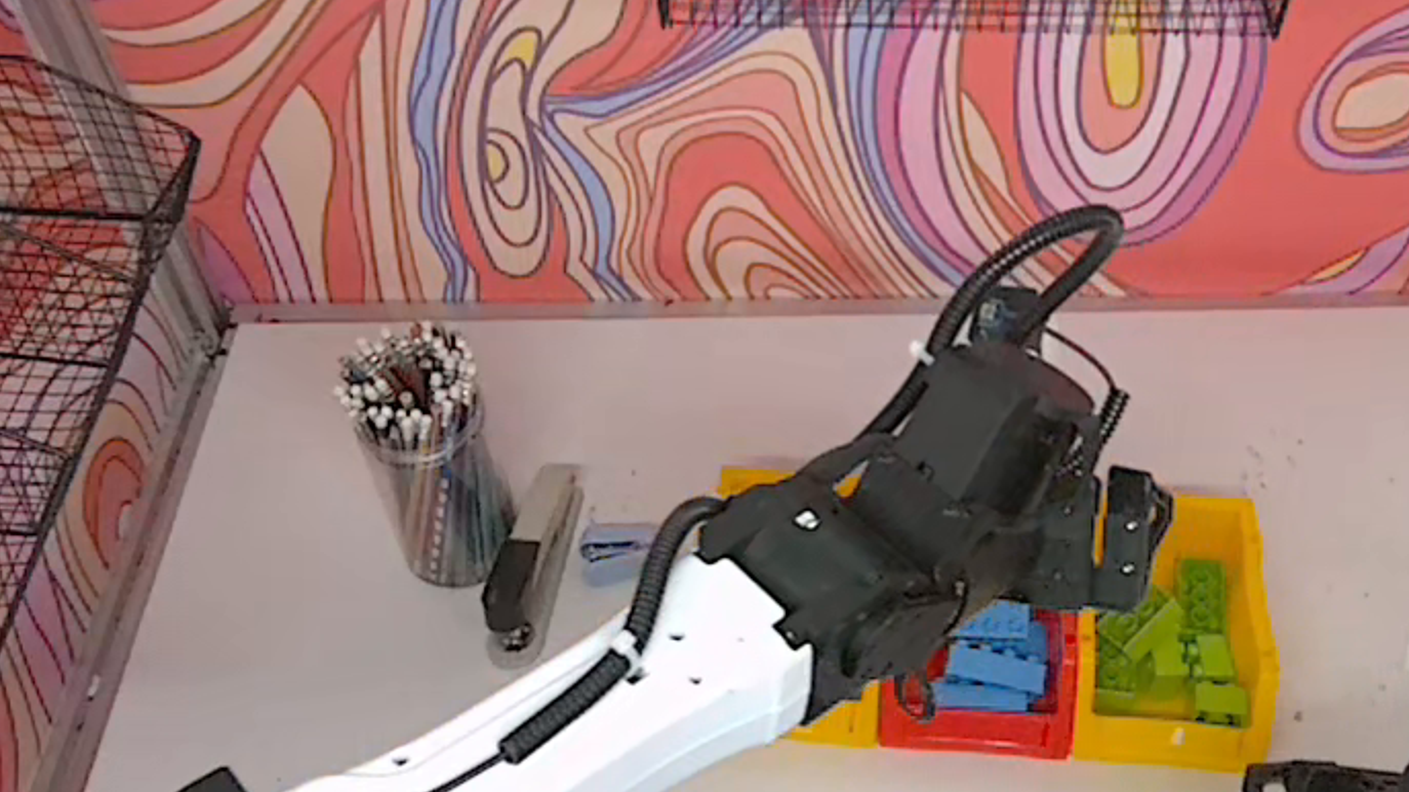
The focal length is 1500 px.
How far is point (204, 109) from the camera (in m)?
1.133
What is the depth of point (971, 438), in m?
0.583
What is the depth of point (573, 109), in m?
1.144
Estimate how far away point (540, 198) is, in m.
1.208
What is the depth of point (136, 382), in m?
1.182
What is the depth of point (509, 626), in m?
1.008
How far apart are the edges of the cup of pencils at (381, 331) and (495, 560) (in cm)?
17.6
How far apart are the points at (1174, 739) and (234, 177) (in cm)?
83.4
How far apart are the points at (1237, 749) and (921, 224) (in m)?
0.510
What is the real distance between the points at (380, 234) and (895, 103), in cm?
43.6
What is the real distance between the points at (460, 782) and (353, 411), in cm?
51.6
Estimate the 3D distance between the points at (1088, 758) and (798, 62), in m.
0.549
